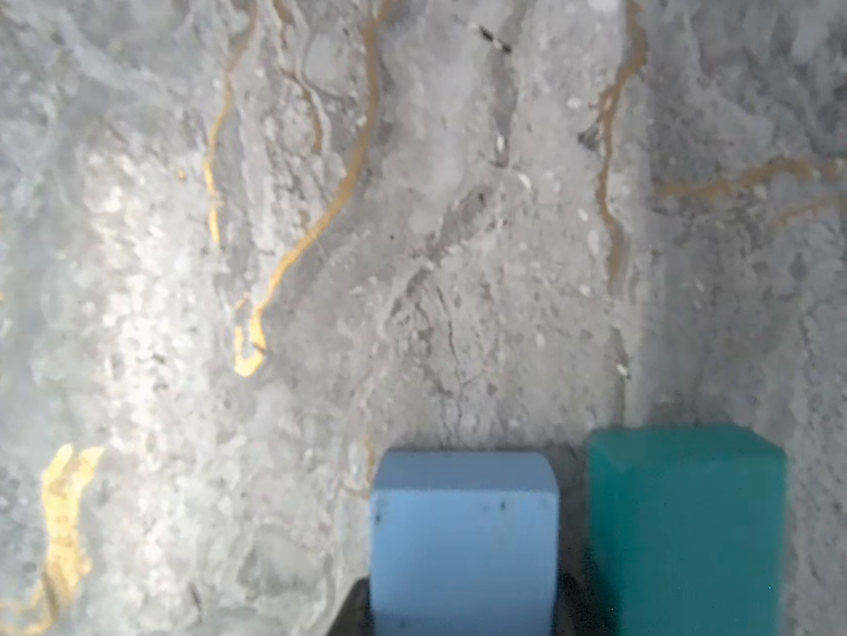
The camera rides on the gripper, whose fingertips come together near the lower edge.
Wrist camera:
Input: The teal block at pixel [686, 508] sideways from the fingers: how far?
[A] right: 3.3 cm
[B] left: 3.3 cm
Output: [A]
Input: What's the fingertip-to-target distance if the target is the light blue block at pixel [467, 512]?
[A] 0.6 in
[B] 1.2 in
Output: [B]
